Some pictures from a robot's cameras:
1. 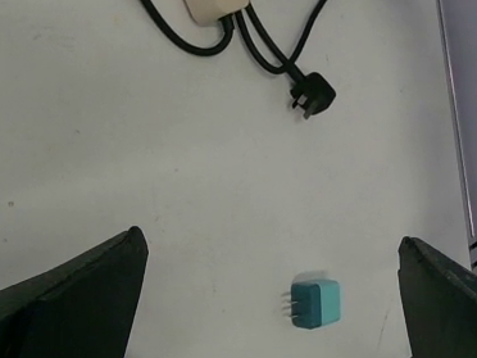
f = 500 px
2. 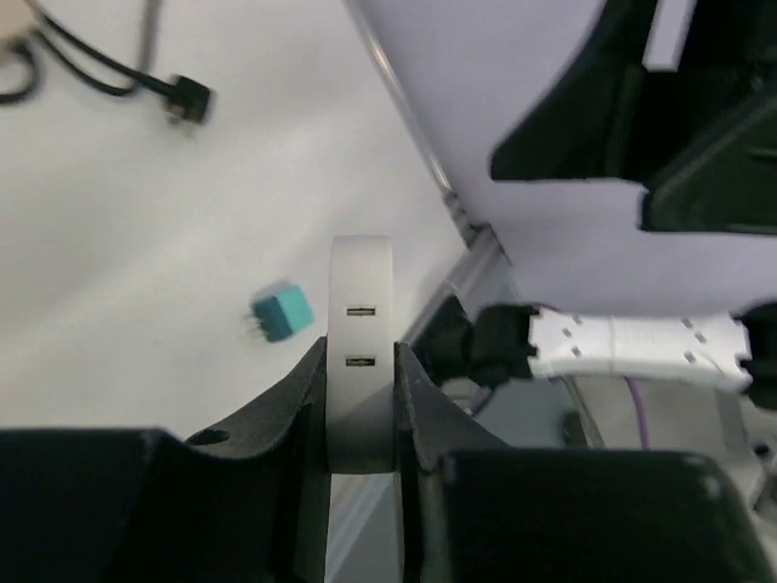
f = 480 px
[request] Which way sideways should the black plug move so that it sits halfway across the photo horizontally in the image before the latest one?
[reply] Left.
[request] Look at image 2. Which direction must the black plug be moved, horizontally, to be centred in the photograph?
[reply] Right.
